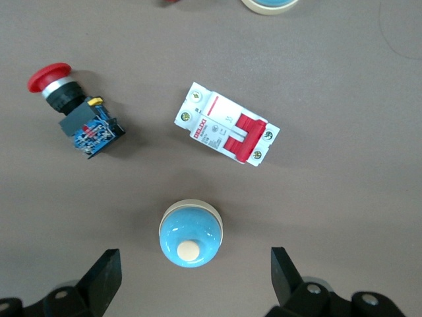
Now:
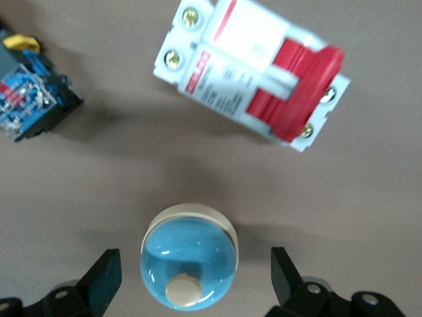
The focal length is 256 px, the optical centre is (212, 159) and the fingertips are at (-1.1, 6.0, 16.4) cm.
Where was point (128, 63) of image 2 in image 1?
[154, 110]
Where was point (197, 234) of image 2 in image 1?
[196, 217]
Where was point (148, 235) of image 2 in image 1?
[164, 218]
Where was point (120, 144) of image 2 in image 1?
[147, 160]
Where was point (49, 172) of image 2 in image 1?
[99, 177]
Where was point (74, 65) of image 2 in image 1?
[120, 110]
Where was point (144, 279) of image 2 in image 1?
[162, 245]
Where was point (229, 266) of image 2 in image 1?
[217, 237]
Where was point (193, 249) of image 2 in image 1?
[194, 226]
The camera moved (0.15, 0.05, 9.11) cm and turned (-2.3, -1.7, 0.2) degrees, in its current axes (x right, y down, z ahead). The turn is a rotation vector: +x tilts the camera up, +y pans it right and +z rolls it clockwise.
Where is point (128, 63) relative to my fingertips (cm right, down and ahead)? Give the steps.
Same point in image 1: (154, 110)
Lens distortion: small
With the camera's turn undone = (154, 110) rotated by (2.3, 1.7, -0.2) degrees = (161, 100)
Disparity in y = 100 - 63 = 37 px
Pixels from centre = 100 - 159 = -59 px
Depth = (focal length * move down - pixels from centre * move ahead) / disparity = (256 * 0.05 - (-59) * 9.11) / 37 = (12.8 - (-537.49)) / 37 = 550.29 / 37 = 14.9 cm
Right of the camera = (x - centre x) * depth / focal length = (128 - 212) * 14.9 / 256 = -4.9 cm
Down from the camera = (y - centre y) * depth / focal length = (63 - 159) * 14.9 / 256 = -5.6 cm
From the fingertips = (right, down, depth) - fingertips = (-4.9, -5.6, 14.9) - (-1.1, 6.0, 16.4) = (-3.8, -11.6, -1.5) cm
Would the fingertips close on that exact spot? no
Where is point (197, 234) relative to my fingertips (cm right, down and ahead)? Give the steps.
Same point in image 1: (196, 217)
Lens distortion: small
With the camera's turn undone = (196, 217) rotated by (2.3, 1.7, -0.2) degrees = (204, 206)
Disparity in y = 206 - 234 = -28 px
Pixels from centre = 206 - 159 = 47 px
Depth = (focal length * move down - pixels from centre * move ahead) / disparity = (256 * 0.05 - 47 * 9.11) / (-28) = (12.8 - 428.17) / (-28) = -415.37 / (-28) = 14.8 cm
Right of the camera = (x - centre x) * depth / focal length = (197 - 212) * 14.8 / 256 = -0.9 cm
Down from the camera = (y - centre y) * depth / focal length = (234 - 159) * 14.8 / 256 = 4.3 cm
From the fingertips = (right, down, depth) - fingertips = (-0.9, 4.3, 14.8) - (-1.1, 6.0, 16.4) = (0.2, -1.7, -1.6) cm
Would the fingertips close on that exact spot? maybe
